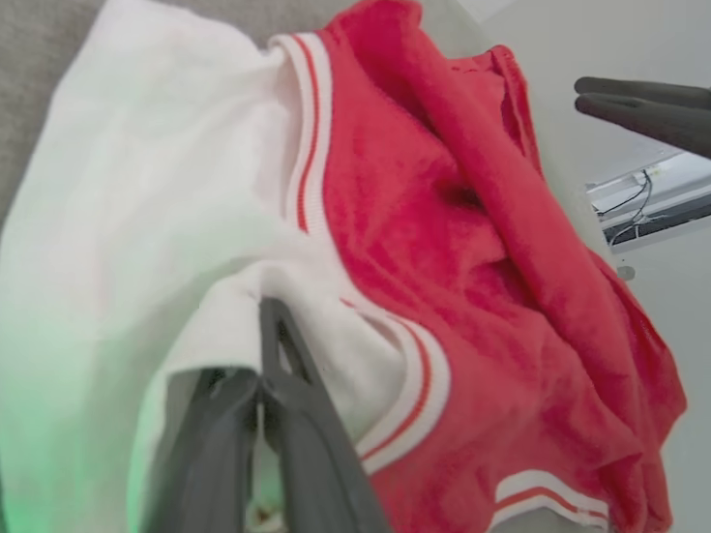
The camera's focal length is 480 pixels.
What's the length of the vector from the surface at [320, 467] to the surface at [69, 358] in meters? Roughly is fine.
0.05 m.
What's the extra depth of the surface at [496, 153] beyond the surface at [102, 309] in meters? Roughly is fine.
0.11 m.
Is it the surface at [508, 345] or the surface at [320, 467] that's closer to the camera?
The surface at [320, 467].
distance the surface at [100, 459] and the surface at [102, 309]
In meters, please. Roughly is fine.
0.03 m.
